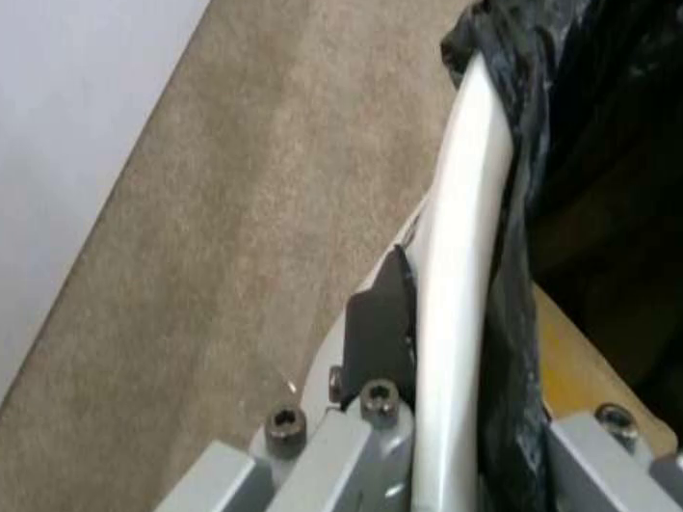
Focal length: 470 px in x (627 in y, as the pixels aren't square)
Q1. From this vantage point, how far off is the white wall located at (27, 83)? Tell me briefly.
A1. About 0.373 metres.

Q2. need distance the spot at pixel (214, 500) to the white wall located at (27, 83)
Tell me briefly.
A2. That's roughly 0.388 metres.

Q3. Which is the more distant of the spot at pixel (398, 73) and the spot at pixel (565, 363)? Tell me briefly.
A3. That would be the spot at pixel (398, 73).

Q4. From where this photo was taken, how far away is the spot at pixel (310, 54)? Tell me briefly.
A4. 0.748 metres or so.

